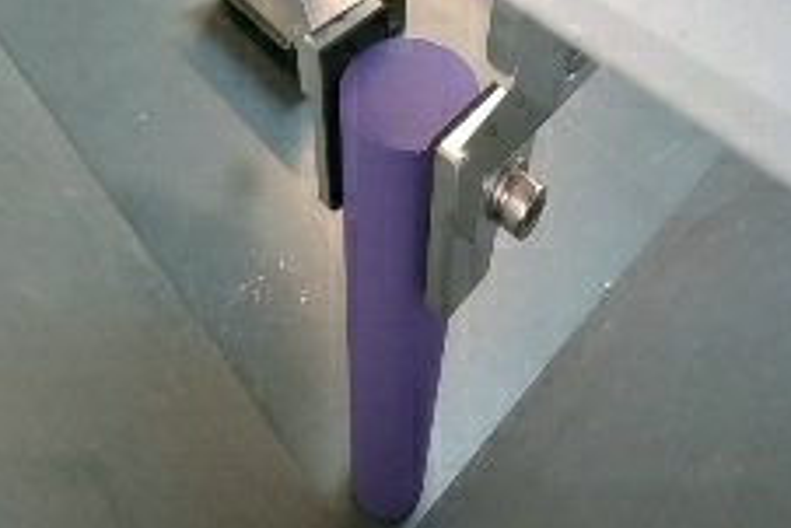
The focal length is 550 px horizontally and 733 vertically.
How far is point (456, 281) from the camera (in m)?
0.13
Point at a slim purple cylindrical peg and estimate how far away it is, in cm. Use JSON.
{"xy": [400, 96], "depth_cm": 12.3}
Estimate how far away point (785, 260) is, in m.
0.21
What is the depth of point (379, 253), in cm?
13.8
